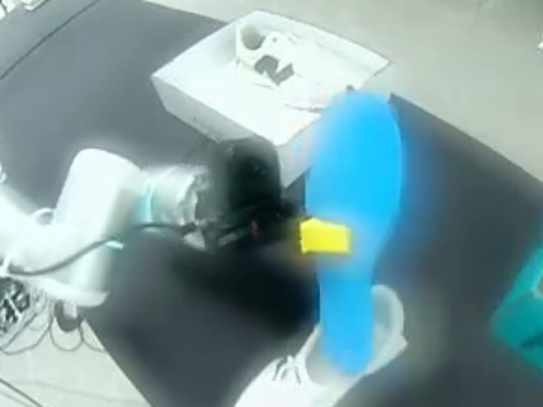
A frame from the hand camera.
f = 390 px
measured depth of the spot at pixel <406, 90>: 75.9 inches
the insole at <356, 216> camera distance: 12.0 inches
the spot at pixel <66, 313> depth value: 59.8 inches
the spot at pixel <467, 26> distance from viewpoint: 87.9 inches
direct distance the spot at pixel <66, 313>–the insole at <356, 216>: 63.7 inches
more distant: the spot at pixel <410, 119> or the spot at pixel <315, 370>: the spot at pixel <410, 119>
